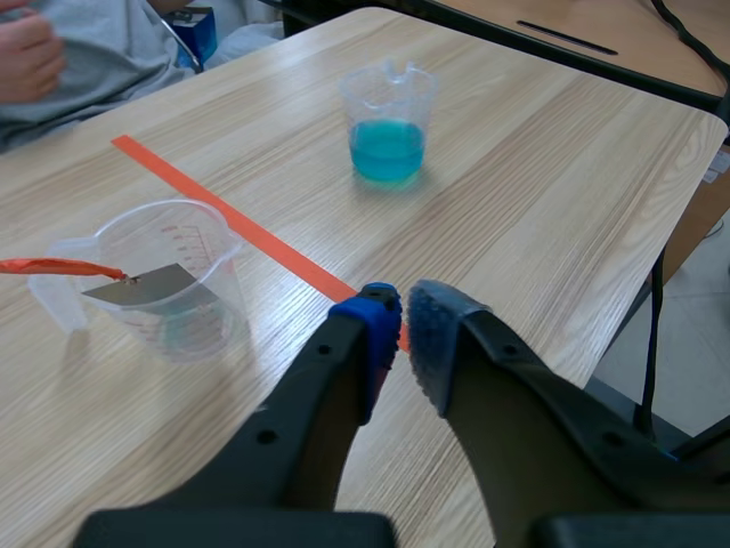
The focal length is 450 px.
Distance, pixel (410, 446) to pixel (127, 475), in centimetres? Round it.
17 centimetres
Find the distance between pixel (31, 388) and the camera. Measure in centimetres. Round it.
30 centimetres
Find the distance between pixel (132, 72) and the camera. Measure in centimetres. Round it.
77 centimetres
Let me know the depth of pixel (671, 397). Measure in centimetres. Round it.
113 centimetres
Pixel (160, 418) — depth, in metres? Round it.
0.29 metres
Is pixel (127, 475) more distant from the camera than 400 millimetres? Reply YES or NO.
NO
